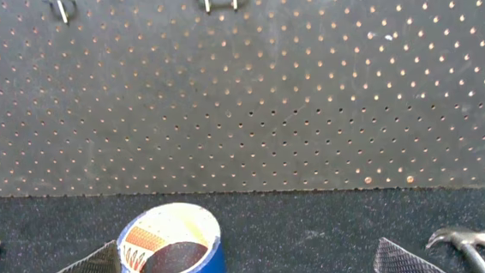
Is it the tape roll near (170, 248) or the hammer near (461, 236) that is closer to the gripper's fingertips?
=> tape roll
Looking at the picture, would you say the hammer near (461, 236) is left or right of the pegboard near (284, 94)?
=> right
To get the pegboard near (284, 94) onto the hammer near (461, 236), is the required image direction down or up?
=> down
